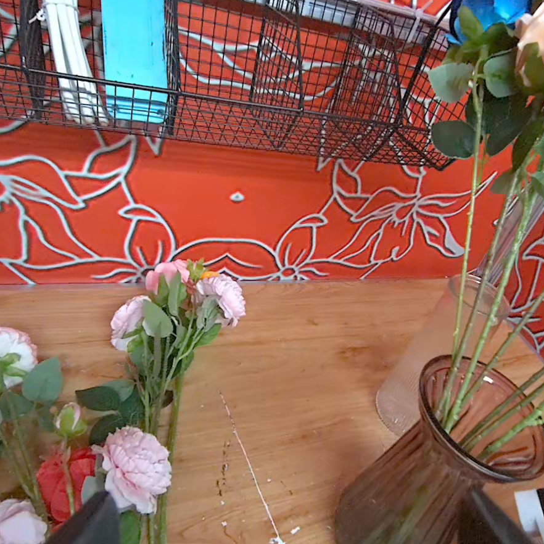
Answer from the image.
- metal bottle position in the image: Not visible.
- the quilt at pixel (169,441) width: Quilt not visible.
